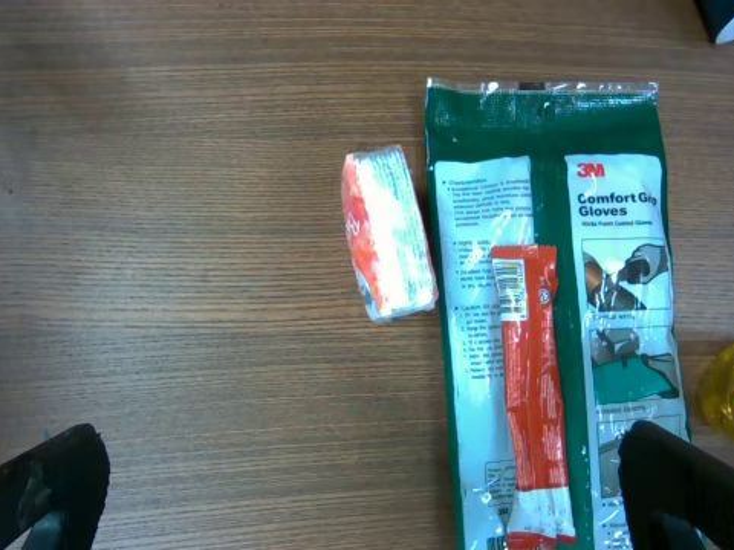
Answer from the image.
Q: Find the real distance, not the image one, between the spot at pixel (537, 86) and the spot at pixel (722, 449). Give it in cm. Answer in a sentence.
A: The actual distance between the spot at pixel (537, 86) and the spot at pixel (722, 449) is close to 23 cm.
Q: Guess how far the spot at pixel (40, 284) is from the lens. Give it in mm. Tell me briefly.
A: The depth of the spot at pixel (40, 284) is 243 mm.
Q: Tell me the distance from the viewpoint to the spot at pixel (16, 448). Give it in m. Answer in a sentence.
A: The camera is separated from the spot at pixel (16, 448) by 0.23 m.
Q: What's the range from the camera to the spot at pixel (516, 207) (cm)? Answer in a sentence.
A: The camera is separated from the spot at pixel (516, 207) by 26 cm.
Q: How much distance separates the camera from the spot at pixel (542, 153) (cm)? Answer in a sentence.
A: Looking through the camera, the spot at pixel (542, 153) is about 27 cm away.
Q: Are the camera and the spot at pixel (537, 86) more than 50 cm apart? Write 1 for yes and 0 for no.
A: 0
